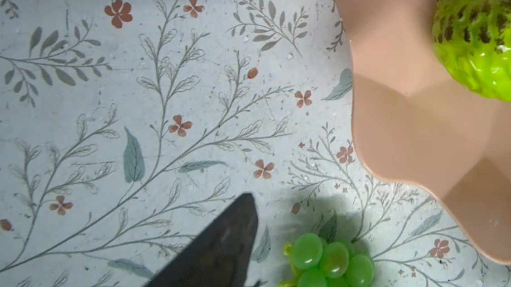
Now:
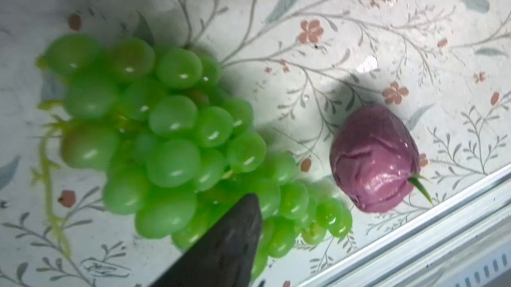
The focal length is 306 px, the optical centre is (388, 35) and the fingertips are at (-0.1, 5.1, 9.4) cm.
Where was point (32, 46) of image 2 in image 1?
[266, 219]
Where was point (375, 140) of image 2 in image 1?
out of view
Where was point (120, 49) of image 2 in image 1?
[332, 252]
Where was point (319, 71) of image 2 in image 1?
[437, 282]
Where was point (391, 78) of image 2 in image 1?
out of view
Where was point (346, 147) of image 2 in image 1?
out of view
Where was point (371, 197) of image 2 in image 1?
out of view
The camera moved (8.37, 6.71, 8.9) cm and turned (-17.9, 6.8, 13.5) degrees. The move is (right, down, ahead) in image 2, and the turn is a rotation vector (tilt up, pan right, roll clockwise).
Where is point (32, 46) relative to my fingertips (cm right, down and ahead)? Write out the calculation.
In image 1: (266, 219)
Lens distortion: small
With the camera's turn undone = (266, 219) rotated by (17.9, -6.8, -13.5) degrees = (274, 136)
Shift in x = 274 - 32 = 242 px
Pixels from centre = 274 - 388 = -114 px
Depth = (focal length * move right - pixels from centre * move ahead) / shift = (306 * 8.37 - (-114) * 8.9) / 242 = (2561.22 - (-1014.6)) / 242 = 3575.82 / 242 = 14.8 cm
Right of the camera = (x - centre x) * depth / focal length = (32 - 388) * 14.8 / 306 = -17.2 cm
Down from the camera = (y - centre y) * depth / focal length = (46 - 35) * 14.8 / 306 = 0.5 cm
Offset = (right, down, depth) - fingertips = (-17.2, 0.5, 14.8) - (-0.1, 5.1, 9.4) = (-17.1, -4.6, 5.4) cm
Between the fingers? no
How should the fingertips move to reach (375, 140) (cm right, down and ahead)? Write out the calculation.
In image 1: out of view, so can't triangulate
Depth ~ 17.6 cm
Right of the camera ~ -0.7 cm
Down from the camera ~ 5.6 cm
Offset = (right, down, depth) - fingertips = (-0.7, 5.6, 17.6) - (-0.1, 5.1, 9.4) = (-0.6, 0.5, 8.2) cm
Between the fingers? no
